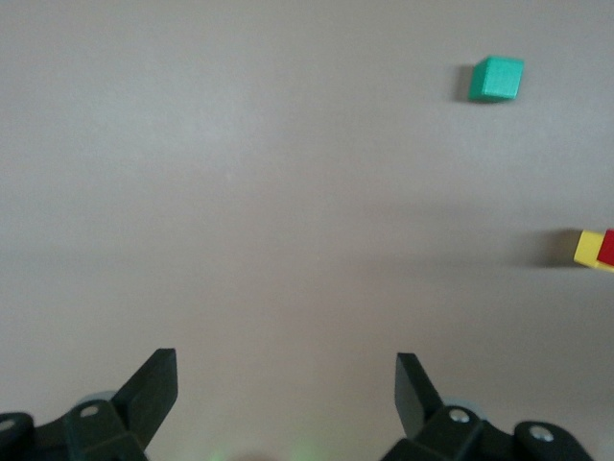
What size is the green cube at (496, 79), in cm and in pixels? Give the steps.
True size ≈ 6.0 cm
Endpoints: (473, 76), (519, 83)
Size in the image = sqrt((519 - 473)^2 + (83 - 76)^2) = 47 px
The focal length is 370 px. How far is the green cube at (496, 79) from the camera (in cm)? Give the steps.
Depth = focal length * true size / size in the image = 370 * 6.0 / 47 = 47.2 cm
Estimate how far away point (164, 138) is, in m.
0.575
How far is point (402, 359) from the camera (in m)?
0.142
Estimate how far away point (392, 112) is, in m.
0.558
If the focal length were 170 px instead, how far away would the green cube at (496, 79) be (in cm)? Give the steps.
Depth = focal length * true size / size in the image = 170 * 6.0 / 47 = 21.7 cm
